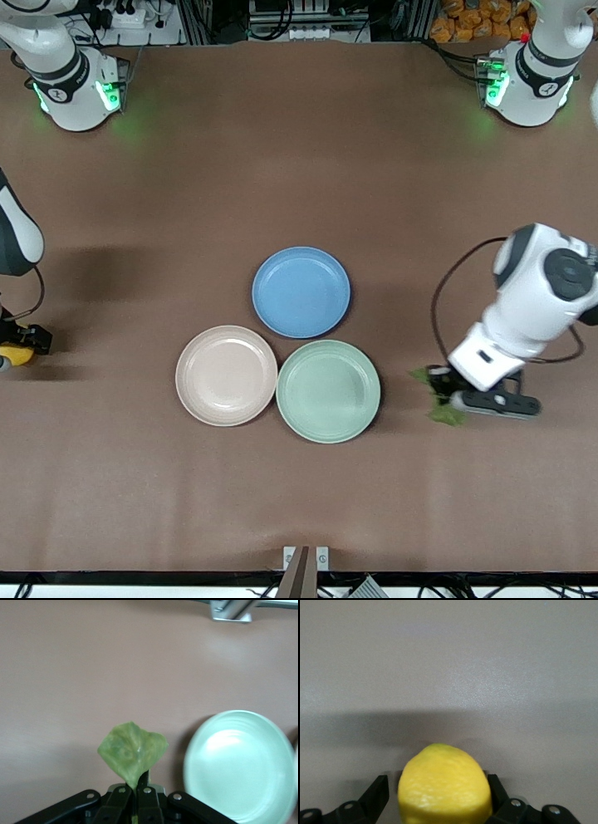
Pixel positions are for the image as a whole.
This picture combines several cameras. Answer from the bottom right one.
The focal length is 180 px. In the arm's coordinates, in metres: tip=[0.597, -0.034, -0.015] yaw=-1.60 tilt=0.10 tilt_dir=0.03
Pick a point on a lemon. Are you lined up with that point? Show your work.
Lemon: pixel (445, 784)
Going straight down, the gripper lands at: (438, 778)
Error right in the image ≈ 0.007 m
Error up in the image ≈ 0.018 m (as if seen from straight overhead; perspective puts the point's pixel below the landing spot)
Image right, in the arm's axes = (cos(yaw), sin(yaw)) = (cos(-1.60), sin(-1.60)) = (-0.029, -1.000)
Image up, in the arm's axes = (-sin(yaw), cos(yaw)) = (1.000, -0.029)
Move = error right * image right + error up * image up = 0.007 * (-0.029, -1.000) + 0.018 * (1.000, -0.029) = (0.018, -0.008) m
New position = tip + move = (0.597, -0.034) + (0.018, -0.008) = (0.615, -0.042) m
Length of the move = sqrt(0.018^2 + (-0.008)^2) = 0.01970 m
Lined up (within 0.02 m)? 0.01970 < 0.02, so yes
